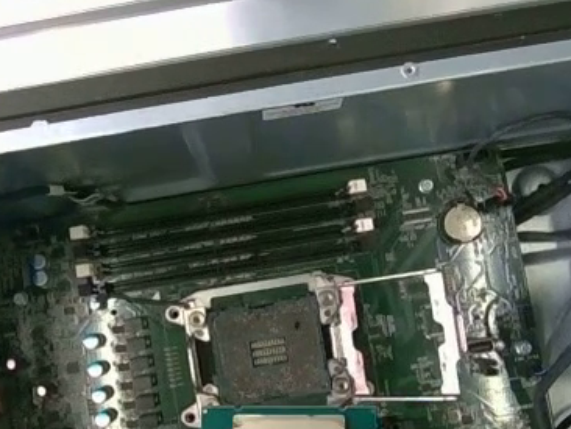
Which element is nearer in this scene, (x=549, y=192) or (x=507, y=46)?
(x=507, y=46)

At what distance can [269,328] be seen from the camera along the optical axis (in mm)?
326

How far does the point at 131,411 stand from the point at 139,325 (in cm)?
4.6

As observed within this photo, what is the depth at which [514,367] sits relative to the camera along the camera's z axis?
13.00 inches

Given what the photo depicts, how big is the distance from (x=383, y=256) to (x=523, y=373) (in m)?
0.096

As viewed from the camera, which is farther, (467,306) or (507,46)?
(467,306)

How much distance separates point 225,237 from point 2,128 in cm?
16.0

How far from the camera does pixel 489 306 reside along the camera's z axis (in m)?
0.335

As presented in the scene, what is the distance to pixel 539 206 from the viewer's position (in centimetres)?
35.4

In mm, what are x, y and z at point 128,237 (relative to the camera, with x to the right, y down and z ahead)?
(-85, 13, 332)

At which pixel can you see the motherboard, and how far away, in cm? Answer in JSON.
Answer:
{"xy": [10, 287], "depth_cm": 32.7}

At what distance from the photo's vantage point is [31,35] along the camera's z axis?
14.63 inches

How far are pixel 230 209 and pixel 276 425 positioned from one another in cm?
18.9

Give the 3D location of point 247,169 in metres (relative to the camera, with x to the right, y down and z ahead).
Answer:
(-0.019, -0.022, 0.313)

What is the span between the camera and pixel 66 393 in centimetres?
32.0

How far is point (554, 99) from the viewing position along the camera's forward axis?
0.280 metres

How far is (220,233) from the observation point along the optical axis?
0.334 m
